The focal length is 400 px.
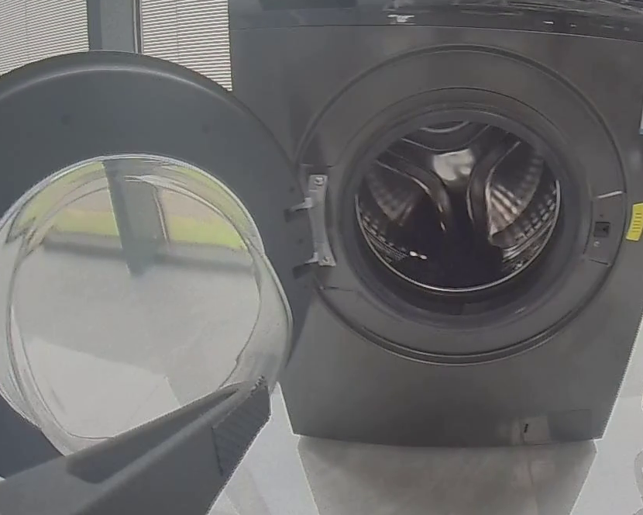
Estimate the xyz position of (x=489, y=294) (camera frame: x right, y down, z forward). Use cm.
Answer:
(25.2, 6.3, 58.6)

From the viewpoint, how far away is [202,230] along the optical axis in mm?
392

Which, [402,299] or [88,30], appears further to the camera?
[88,30]

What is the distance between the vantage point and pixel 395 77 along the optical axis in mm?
424

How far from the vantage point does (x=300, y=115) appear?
1.563 ft

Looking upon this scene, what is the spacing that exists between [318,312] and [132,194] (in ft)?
1.084

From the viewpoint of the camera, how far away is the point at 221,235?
0.397 meters

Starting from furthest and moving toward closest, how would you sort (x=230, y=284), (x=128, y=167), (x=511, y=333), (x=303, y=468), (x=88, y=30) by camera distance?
(x=88, y=30), (x=303, y=468), (x=511, y=333), (x=230, y=284), (x=128, y=167)

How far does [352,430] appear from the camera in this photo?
2.395 ft

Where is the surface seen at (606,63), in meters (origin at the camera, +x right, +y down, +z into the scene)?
(0.311, -0.213, 0.335)

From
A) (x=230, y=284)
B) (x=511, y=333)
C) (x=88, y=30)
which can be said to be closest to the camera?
(x=230, y=284)

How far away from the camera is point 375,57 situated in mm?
415

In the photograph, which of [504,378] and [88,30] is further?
[88,30]

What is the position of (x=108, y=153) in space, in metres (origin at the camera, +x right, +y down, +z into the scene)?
(-0.185, -0.080, 0.333)

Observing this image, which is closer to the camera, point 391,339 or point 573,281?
point 573,281

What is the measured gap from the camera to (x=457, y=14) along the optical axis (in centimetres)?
36.2

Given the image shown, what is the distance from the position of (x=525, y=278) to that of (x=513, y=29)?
1.163 ft

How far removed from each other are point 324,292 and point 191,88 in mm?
337

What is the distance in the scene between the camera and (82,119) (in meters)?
0.308

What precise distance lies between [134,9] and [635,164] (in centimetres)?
140.6

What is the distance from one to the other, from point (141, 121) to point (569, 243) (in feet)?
1.663

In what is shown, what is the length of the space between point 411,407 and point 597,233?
16.25 inches

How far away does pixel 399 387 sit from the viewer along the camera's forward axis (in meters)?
0.644
